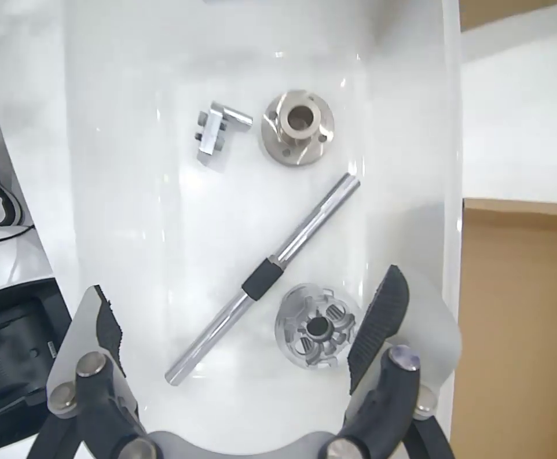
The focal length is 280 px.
Q: Camera distance of pixel <415, 334>, in inches? A rough figure will do.
A: 3 inches.
Q: How far off is pixel <244, 373> from whoever took this picture, in inches? A rough figure will do.
A: I'd estimate 9 inches.
Q: Please identify which of the ribbed hub located at <317, 331> and the steel rod located at <268, 275> is nearest the camera.
A: The closer one is the ribbed hub.
